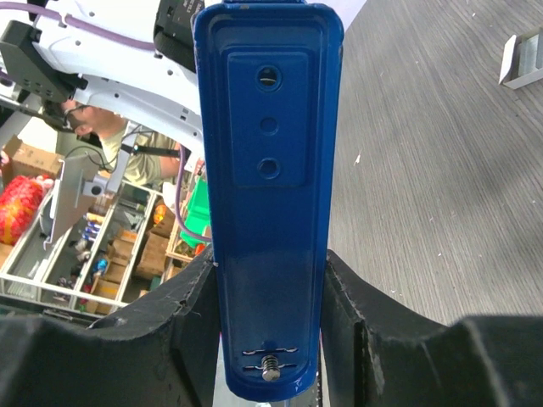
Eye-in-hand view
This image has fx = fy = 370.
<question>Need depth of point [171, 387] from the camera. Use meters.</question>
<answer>roughly 0.066 metres</answer>
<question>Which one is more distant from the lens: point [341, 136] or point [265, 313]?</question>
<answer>point [341, 136]</answer>
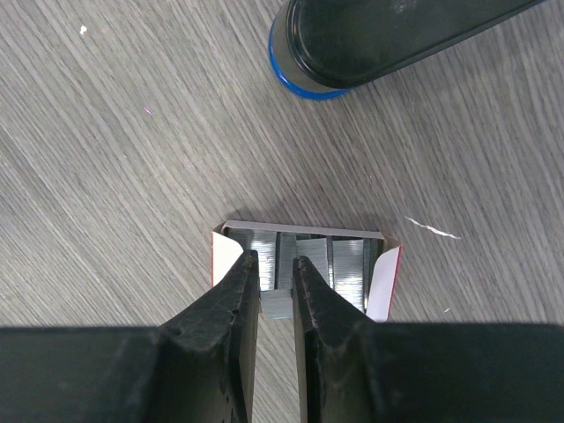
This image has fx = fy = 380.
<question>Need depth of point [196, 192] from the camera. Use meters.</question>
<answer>roughly 0.163 metres</answer>
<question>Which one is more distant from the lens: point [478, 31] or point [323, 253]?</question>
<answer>point [323, 253]</answer>
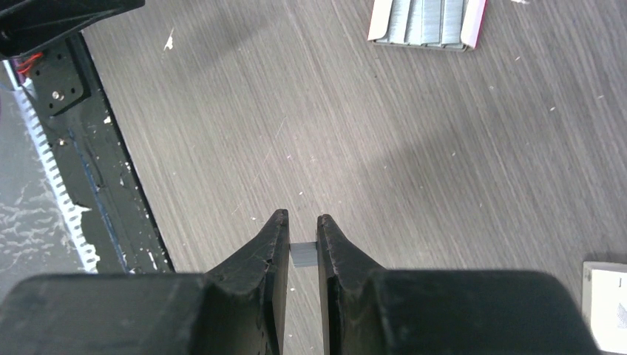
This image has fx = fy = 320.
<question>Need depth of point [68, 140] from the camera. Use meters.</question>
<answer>roughly 0.368 metres</answer>
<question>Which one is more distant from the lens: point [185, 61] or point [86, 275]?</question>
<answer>point [185, 61]</answer>
